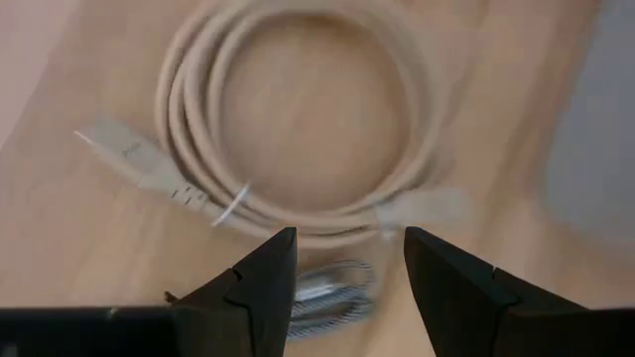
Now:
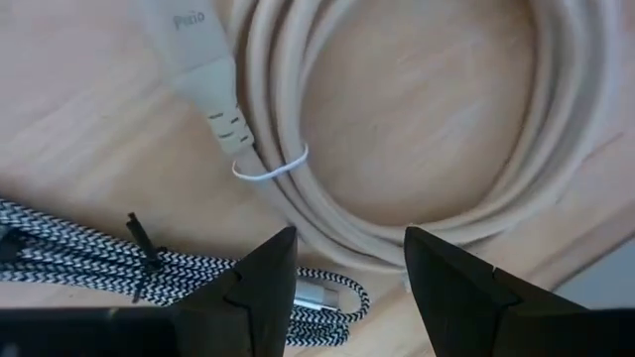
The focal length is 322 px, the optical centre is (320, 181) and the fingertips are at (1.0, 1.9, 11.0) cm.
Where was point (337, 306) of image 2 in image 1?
[346, 283]
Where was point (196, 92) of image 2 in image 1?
[157, 185]
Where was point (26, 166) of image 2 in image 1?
[95, 287]
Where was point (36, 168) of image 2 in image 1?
[101, 285]
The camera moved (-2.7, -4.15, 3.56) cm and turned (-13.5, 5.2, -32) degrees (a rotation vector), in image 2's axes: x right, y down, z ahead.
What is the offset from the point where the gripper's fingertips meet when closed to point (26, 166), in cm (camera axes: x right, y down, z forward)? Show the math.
Match in image 1: (95, 287)
Lens distortion: small
With the camera's turn undone = (95, 287) rotated by (13.5, -5.2, 32) degrees = (47, 65)
Disparity in y = 65 - 166 = -101 px
Pixels from centre = 65 - 181 = -116 px
Depth = (focal length * move down - pixels from centre * move ahead) / disparity = (322 * (-4.15) - (-116) * 3.56) / (-101) = (-1336.3 - (-412.96)) / (-101) = -923.34 / (-101) = 9.1 cm
Right of the camera = (x - centre x) * depth / focal length = (26 - 320) * 9.1 / 322 = -8.3 cm
Down from the camera = (y - centre y) * depth / focal length = (166 - 181) * 9.1 / 322 = -0.4 cm
From the fingertips = (right, down, depth) - fingertips = (-8.3, -0.4, 9.1) - (1.0, 1.9, 11.0) = (-9.3, -2.3, -1.9) cm
Between the fingers? no
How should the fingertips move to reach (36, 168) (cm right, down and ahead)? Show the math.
Match in image 1: (101, 285)
Lens distortion: small
With the camera's turn undone = (101, 285) rotated by (13.5, -5.2, 32) degrees = (54, 67)
Disparity in y = 67 - 168 = -101 px
Pixels from centre = 67 - 181 = -114 px
Depth = (focal length * move down - pixels from centre * move ahead) / disparity = (322 * (-4.15) - (-114) * 3.56) / (-101) = (-1336.3 - (-405.84)) / (-101) = -930.46 / (-101) = 9.2 cm
Right of the camera = (x - centre x) * depth / focal length = (36 - 320) * 9.2 / 322 = -8.1 cm
Down from the camera = (y - centre y) * depth / focal length = (168 - 181) * 9.2 / 322 = -0.4 cm
From the fingertips = (right, down, depth) - fingertips = (-8.1, -0.4, 9.2) - (1.0, 1.9, 11.0) = (-9.1, -2.3, -1.8) cm
Between the fingers? no
